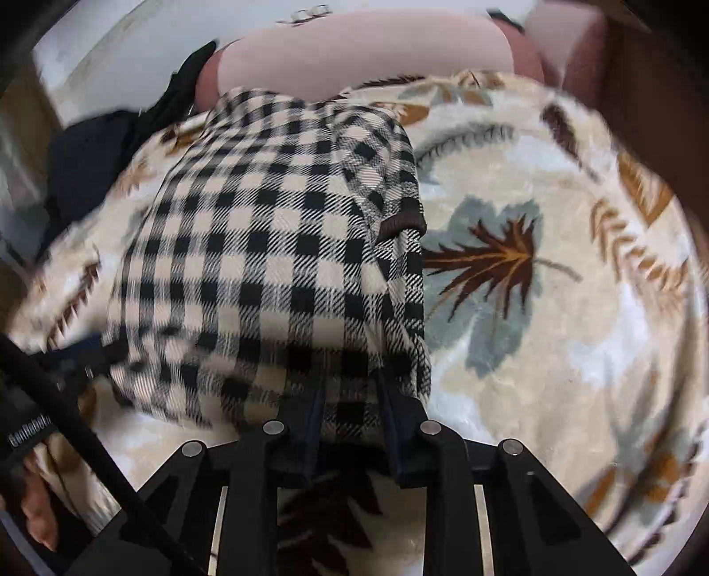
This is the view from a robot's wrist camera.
Which object has the greater depth, point (171, 309) or point (243, 524)?
point (171, 309)

What's the 3D distance point (368, 251) to point (323, 213) in m? A rough figure will do.
0.03

Depth check: is point (180, 142) in front of point (368, 251) from the camera's point of view? (yes/no)
no

What distance is point (323, 213) from the camera at in m? A rough figure will do.
0.14

